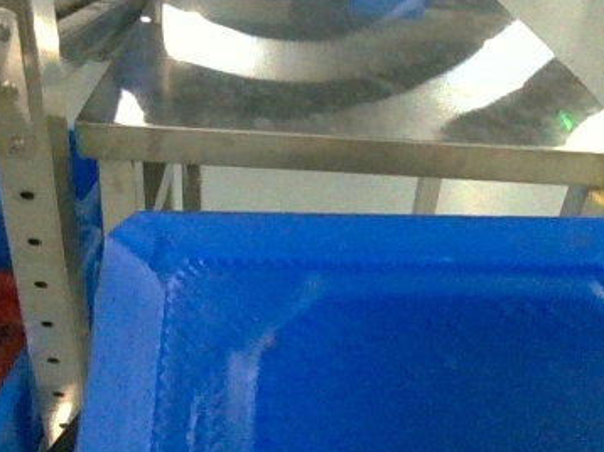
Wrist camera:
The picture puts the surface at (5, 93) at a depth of 51 centimeters.
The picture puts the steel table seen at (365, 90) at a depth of 74 centimeters.
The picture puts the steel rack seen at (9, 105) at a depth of 52 centimeters.
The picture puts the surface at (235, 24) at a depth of 90 centimeters.
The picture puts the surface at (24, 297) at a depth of 63 centimeters.
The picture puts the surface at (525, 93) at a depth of 76 centimeters.
